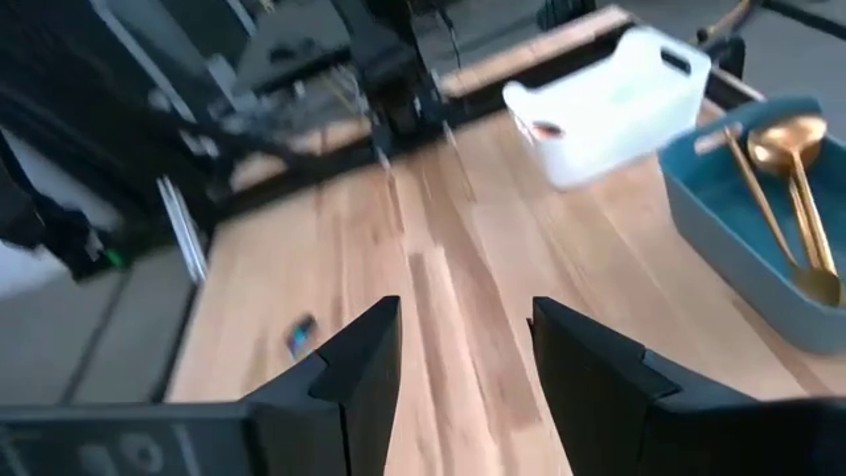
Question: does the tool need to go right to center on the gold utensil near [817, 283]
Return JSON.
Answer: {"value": true}

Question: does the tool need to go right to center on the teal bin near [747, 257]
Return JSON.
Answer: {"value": true}

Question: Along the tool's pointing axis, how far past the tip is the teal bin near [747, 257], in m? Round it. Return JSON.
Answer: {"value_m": 0.18}

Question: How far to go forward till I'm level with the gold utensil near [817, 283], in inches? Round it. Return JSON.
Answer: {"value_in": 7}

